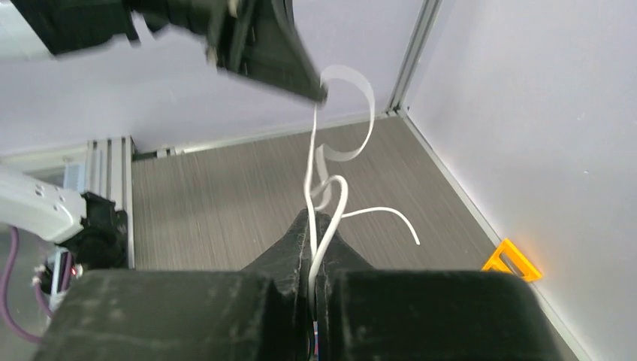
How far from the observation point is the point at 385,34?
2.603 feet

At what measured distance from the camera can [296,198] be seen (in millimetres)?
721

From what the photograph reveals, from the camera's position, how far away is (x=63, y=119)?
2.236ft

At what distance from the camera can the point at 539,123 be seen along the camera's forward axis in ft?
1.93

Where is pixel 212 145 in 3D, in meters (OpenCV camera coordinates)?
(-0.262, -0.088, 0.792)

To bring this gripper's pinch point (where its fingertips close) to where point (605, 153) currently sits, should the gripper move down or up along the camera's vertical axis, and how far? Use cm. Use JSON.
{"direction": "up", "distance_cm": 6.0}

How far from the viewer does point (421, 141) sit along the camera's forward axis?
2.907 ft

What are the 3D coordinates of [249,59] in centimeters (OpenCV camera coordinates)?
(-6.4, -11.0, 29.2)

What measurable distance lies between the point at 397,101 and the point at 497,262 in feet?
1.72

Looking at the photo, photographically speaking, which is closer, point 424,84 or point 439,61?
point 439,61

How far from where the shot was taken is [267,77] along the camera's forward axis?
29.6 cm

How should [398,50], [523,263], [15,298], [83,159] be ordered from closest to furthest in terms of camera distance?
[15,298] → [523,263] → [83,159] → [398,50]

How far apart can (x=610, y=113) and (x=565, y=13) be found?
173mm

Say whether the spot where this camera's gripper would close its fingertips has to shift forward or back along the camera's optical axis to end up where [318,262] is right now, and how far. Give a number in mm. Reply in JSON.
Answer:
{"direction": "back", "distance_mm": 59}

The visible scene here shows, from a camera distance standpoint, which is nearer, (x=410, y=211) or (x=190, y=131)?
(x=410, y=211)

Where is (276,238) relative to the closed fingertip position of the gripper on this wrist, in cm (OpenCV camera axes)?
(-8.5, 9.8, 50.5)

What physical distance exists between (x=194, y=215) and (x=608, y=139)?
734mm

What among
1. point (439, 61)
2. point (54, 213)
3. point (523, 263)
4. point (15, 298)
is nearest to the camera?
point (54, 213)

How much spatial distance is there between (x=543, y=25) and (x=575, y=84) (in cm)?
11.6

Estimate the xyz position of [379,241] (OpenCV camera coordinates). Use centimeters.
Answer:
(12.4, 12.4, 67.7)

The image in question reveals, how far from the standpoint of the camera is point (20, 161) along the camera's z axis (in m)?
0.69

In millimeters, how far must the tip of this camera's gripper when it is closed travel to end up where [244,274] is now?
115

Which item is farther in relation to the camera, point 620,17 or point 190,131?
point 190,131

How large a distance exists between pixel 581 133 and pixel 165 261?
75.4cm

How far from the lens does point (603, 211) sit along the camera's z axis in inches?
20.40

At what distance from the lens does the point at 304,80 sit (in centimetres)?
29.2

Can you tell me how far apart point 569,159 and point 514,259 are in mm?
236
